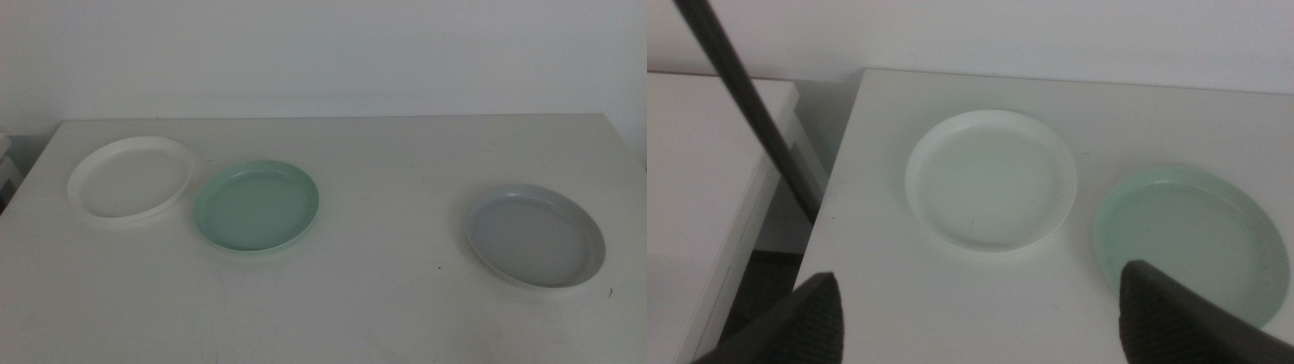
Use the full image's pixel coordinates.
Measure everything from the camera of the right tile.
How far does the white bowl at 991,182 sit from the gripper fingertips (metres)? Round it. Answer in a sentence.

It measures 0.41 metres.

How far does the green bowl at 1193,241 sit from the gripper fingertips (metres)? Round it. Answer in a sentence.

It measures 0.44 metres.

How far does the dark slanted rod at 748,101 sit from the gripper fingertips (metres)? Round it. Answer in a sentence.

It measures 0.32 metres.

